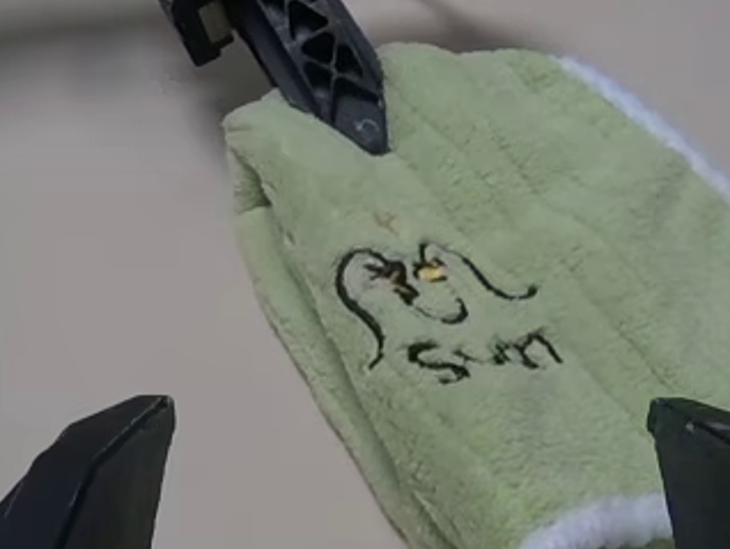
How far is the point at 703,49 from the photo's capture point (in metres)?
0.38

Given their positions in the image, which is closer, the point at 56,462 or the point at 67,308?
the point at 56,462

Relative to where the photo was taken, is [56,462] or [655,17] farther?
[655,17]

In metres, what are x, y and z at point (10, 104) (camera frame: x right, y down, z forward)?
(-0.126, -0.060, 0.317)

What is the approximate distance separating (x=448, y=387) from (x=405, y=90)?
12.1cm

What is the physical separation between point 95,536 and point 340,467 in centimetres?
12.6

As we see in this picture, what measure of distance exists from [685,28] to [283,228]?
0.22 m

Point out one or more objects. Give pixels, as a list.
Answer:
- towel [556,285]

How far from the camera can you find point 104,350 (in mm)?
236

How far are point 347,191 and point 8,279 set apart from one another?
100 mm

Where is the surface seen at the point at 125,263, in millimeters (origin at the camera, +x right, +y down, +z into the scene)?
(-71, -3, 262)

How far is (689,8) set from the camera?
0.41 metres

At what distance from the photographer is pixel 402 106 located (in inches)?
11.36

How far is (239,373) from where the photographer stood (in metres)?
0.23

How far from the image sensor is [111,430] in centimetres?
10.5

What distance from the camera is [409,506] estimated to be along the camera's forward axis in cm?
20.4

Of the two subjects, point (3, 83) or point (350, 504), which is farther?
point (3, 83)

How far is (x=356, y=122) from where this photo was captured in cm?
28.0
